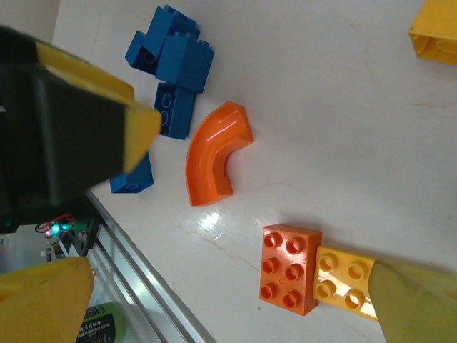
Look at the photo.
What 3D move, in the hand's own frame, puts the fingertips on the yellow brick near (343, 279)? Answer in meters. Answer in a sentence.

It's 0.063 m to the right, 0.052 m down and 0.045 m forward in the gripper's frame.

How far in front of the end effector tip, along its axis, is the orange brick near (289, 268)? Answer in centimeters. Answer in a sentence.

The along-axis distance from the fingertips to the orange brick near (289, 268) works out to 5.5 cm.

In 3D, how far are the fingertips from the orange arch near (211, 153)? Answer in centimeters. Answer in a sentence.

From the fingertips, the distance to the orange arch near (211, 153) comes to 13.6 cm.

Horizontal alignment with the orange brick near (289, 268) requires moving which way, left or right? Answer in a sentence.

To grasp the orange brick near (289, 268), the jaws have to slide right.

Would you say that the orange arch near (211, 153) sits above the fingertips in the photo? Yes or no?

Yes.

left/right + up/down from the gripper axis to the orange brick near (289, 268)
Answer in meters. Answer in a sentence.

The gripper should go 0.035 m to the right and 0.055 m down.

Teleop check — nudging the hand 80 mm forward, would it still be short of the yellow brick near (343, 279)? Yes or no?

no

